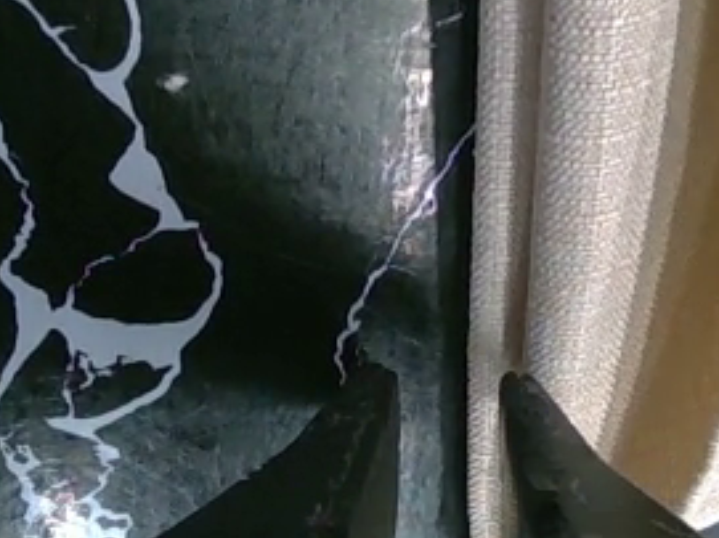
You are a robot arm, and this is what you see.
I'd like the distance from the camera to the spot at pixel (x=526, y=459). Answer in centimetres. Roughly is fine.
11 centimetres
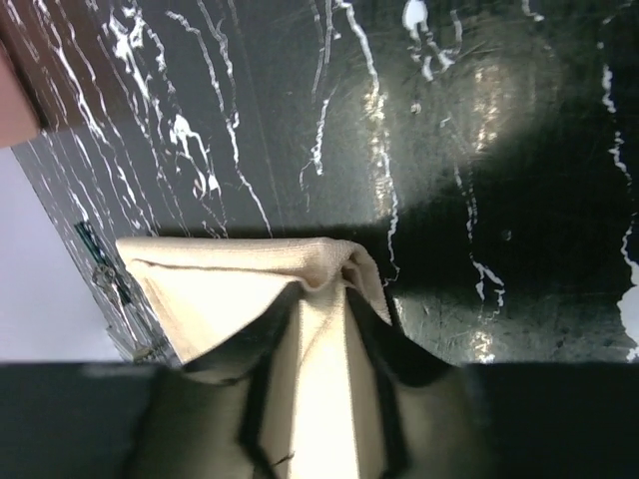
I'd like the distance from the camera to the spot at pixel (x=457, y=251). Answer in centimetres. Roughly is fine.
11 centimetres
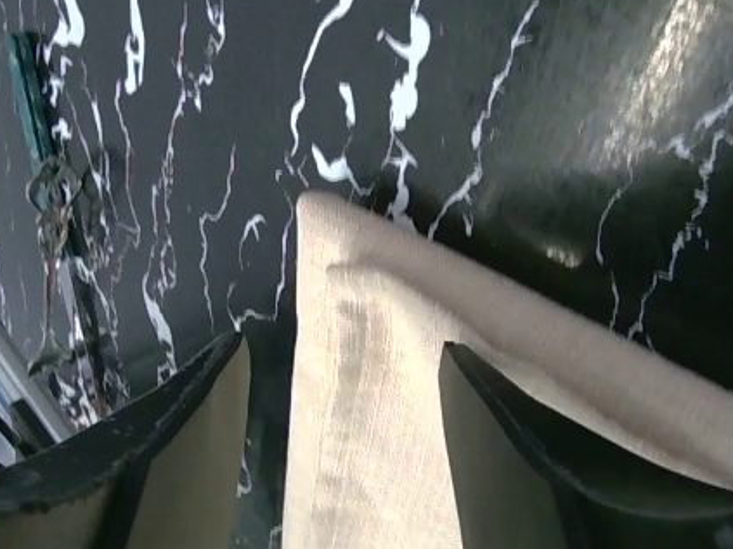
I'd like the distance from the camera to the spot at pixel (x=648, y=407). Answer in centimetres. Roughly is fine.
13 centimetres
